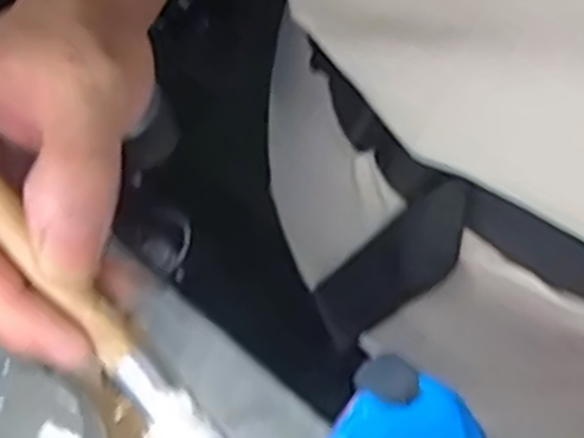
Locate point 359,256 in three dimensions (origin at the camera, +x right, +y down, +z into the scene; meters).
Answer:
(0.029, 0.016, 0.377)

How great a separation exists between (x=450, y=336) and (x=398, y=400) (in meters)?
0.107

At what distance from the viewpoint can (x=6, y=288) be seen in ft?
0.759

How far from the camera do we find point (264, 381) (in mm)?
670

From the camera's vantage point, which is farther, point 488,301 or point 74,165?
point 488,301

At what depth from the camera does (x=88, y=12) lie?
0.268m

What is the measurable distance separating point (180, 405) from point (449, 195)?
0.411 ft

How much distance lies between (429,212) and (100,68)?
135 millimetres

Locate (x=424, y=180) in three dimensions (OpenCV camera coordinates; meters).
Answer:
(0.049, -0.014, 0.322)

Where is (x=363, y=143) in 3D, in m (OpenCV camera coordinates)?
(0.028, -0.029, 0.341)

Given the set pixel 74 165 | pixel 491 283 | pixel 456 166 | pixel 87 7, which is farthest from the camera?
pixel 491 283

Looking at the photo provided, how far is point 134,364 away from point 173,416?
1.8cm

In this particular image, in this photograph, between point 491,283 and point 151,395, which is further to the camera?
point 491,283

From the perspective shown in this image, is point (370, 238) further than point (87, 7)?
Yes

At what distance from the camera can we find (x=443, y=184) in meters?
0.316

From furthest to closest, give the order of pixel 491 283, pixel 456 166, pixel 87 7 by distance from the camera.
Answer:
pixel 491 283 → pixel 456 166 → pixel 87 7

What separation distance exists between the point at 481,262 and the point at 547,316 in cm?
3.8

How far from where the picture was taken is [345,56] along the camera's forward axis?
0.311 m

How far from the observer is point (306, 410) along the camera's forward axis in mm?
653

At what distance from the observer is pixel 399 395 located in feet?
0.889

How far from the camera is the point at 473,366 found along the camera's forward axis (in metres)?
0.392

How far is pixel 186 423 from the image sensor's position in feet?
0.812

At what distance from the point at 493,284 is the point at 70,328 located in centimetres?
16.5
